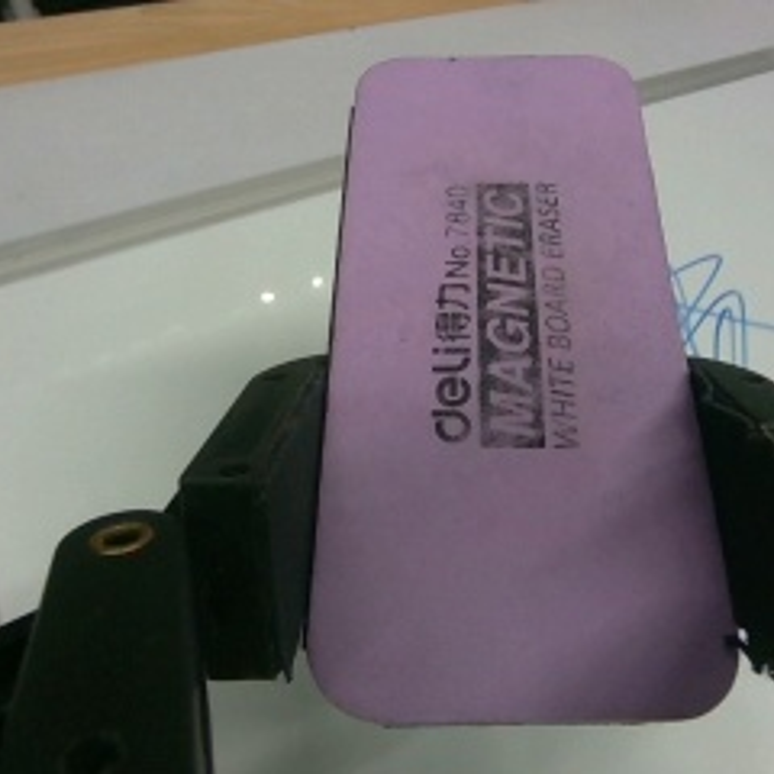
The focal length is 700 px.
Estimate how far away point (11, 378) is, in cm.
19.5
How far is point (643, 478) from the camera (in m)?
0.09
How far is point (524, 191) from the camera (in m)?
0.10
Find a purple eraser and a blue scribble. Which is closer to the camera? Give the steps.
Purple eraser: at (520, 591), depth ≈ 8.2 cm
Blue scribble: at (717, 324), depth ≈ 24.7 cm
Depths: 8.2 < 24.7
Answer: purple eraser
